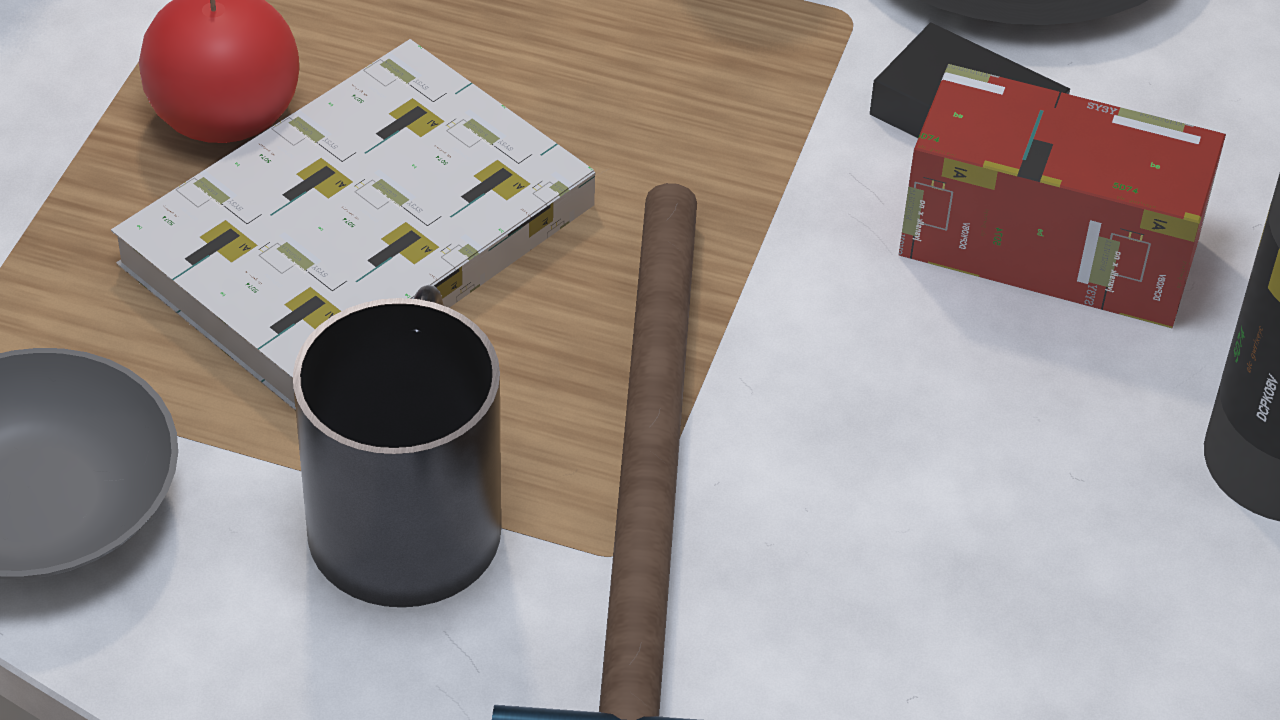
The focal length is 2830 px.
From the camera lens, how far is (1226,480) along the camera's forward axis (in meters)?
1.265

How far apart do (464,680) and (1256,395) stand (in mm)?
361

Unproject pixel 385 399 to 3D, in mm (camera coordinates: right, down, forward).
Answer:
(-111, 17, 1234)

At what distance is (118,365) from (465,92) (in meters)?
0.239

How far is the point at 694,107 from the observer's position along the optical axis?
4.674 feet

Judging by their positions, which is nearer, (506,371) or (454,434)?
(454,434)

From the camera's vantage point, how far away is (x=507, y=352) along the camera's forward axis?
4.303 feet

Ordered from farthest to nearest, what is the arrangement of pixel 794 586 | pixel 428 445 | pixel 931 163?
1. pixel 931 163
2. pixel 794 586
3. pixel 428 445

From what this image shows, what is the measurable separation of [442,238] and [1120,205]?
0.314m

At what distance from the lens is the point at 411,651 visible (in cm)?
119.9

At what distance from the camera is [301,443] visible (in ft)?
3.844

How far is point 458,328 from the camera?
118.9cm

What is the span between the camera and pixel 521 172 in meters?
1.357

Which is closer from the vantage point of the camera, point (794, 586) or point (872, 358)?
point (794, 586)

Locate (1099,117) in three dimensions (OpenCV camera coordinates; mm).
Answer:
(215, -114, 1324)

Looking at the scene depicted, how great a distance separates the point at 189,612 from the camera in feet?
3.964

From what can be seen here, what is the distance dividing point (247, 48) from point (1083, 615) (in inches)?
18.76
